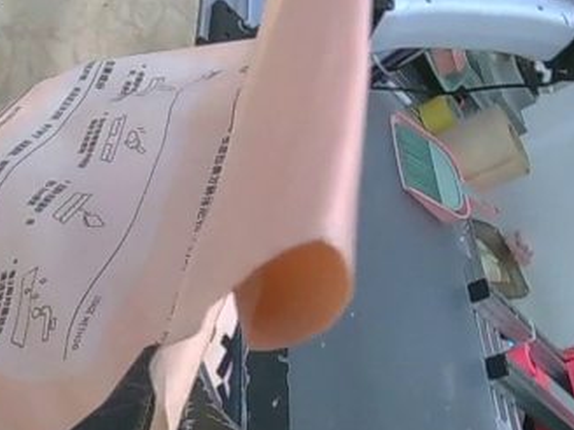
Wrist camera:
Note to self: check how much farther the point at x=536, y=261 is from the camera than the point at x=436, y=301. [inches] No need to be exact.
83 inches
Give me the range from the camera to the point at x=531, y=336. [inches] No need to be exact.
39 inches
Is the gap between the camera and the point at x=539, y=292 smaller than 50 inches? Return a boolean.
False
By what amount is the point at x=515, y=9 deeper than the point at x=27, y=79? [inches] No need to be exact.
7 inches
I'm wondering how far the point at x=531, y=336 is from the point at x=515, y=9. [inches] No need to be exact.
22 inches
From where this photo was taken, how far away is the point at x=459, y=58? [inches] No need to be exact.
47 inches
